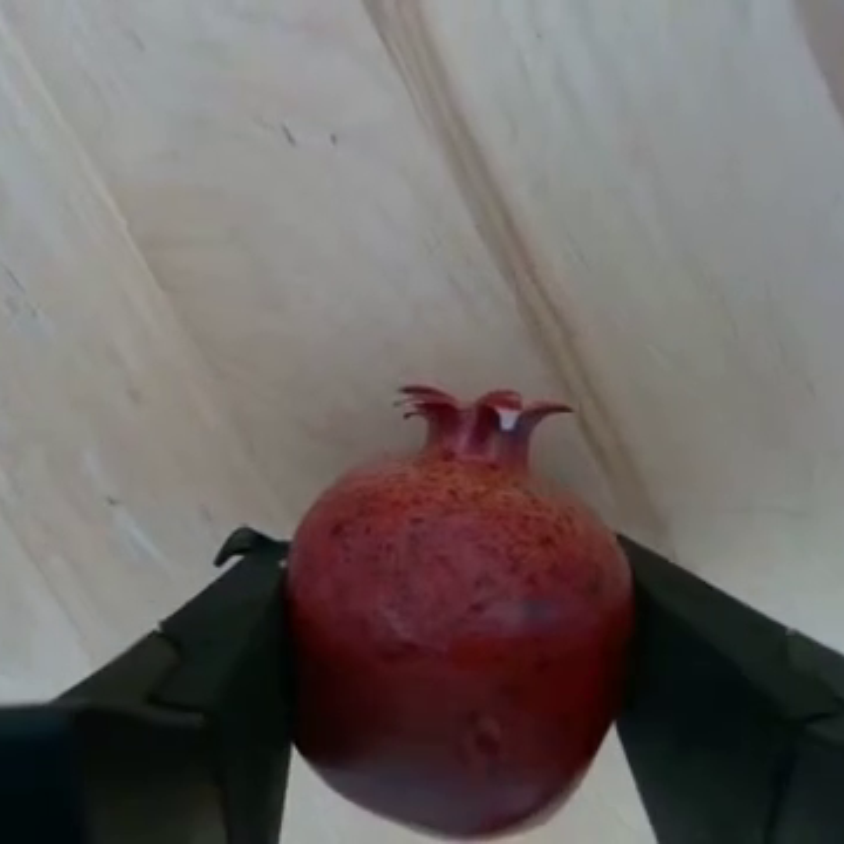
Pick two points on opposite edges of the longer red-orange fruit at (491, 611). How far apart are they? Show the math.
True size ≈ 3.8 cm
Edge pixels: (289, 611), (631, 611)
Size in the image = 631 − 289 = 342 px
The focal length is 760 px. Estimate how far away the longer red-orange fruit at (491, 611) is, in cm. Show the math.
Depth = focal length × true size ÷ size in the image = 760 × 3.8 ÷ 342 = 8.4 cm
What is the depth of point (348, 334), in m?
0.114
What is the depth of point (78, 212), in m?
0.117
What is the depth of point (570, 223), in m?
0.105
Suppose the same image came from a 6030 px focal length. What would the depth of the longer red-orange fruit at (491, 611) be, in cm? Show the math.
Depth = focal length × true size ÷ size in the image = 6030 × 3.8 ÷ 342 = 67.0 cm
